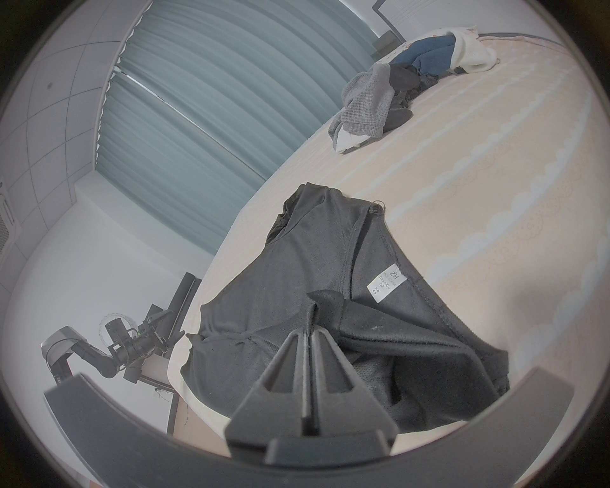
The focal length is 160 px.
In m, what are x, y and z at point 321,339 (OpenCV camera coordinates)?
(0.009, 0.048, 0.076)

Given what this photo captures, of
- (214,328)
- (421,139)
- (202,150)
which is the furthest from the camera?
(202,150)

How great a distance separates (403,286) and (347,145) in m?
0.328

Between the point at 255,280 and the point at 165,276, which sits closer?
the point at 255,280

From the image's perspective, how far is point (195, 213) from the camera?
6.223 ft

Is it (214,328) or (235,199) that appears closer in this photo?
(214,328)

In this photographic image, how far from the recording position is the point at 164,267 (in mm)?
1817

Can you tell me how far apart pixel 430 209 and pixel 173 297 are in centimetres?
251.4

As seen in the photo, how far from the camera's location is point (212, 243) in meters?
2.284

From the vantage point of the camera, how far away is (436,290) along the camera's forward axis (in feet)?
0.309

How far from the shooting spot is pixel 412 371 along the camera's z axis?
0.248ft

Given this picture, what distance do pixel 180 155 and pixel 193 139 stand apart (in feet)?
0.821

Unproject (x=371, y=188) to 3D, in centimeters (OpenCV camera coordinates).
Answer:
(9.3, -7.7, 21.2)

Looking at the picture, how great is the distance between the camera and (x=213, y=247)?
2357mm

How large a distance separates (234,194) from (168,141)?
3.143ft

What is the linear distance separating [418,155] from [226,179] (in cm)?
184.8

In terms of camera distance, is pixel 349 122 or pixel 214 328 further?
pixel 214 328

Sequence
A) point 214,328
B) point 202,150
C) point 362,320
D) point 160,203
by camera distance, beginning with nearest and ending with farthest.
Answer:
point 362,320
point 214,328
point 202,150
point 160,203

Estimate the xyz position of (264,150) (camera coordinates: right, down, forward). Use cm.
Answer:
(-38.4, -89.7, 142.1)

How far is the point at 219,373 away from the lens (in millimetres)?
224

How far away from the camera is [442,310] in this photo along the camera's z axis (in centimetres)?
8.4

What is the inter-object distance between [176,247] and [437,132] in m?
2.792

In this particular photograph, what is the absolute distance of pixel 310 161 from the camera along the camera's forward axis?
0.553 meters
